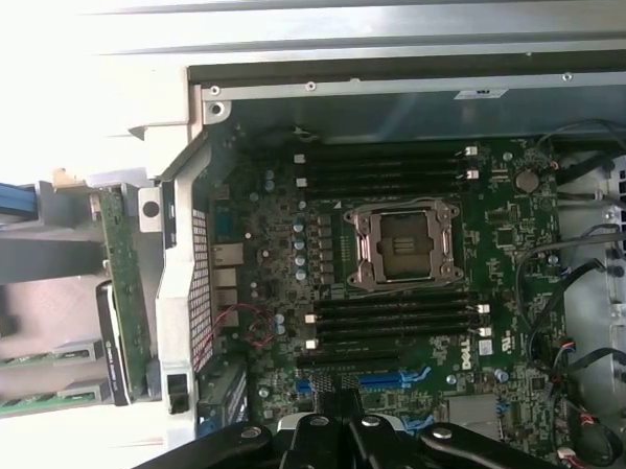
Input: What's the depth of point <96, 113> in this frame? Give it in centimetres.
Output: 38.1 centimetres
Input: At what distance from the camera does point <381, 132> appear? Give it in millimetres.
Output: 339 millimetres
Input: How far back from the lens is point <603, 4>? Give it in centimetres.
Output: 39.8 centimetres
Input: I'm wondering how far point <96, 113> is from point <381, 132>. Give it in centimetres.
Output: 26.3 centimetres
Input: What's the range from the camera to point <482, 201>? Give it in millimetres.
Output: 365 millimetres
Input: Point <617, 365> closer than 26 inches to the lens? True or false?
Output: true
